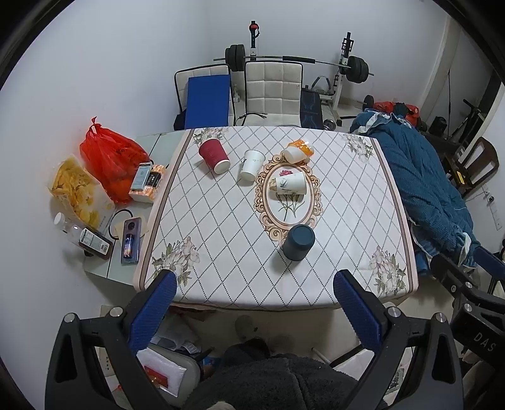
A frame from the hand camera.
Would the dark blue cup at pixel (298, 242) turn out too wide for fingers spreading to 16cm?
A: No
B: Yes
A
When the red bag at pixel (109, 155) is moved to the red cup at pixel (214, 155), does it go right or left in the photo?
A: left
B: right
B
To place the red cup at pixel (214, 155) at the orange-and-white cup at pixel (298, 150), which direction across the image would it travel, left or right?
A: right
B: left
A
Where is the dark blue cup at pixel (298, 242) relative to the red bag at pixel (109, 155) in the image, left or right?
A: left
B: right
B
Toward the red bag at pixel (109, 155) in the image: is the phone moved up or down?
A: up
B: down
A
Select right or left: where is the phone relative to the flowered white cup at pixel (291, 184) in the photo?
A: right
B: left
B
